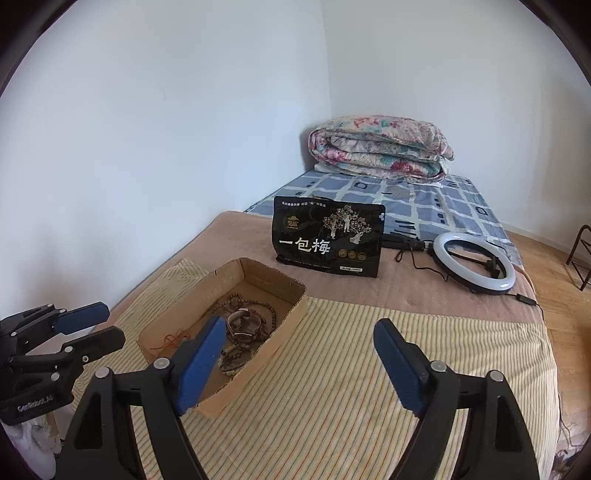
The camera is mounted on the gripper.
Measured across, the black pouch at <317, 234> comes to 15.1 centimetres.
At full length, the black pouch at <317, 234> measures close to 23.1 centimetres.
Straight-line distance, the striped cloth at <323, 412> to the black pouch at <317, 234>: 33.9 centimetres.
The striped cloth at <323, 412> has a depth from the camera of 24.8 centimetres.
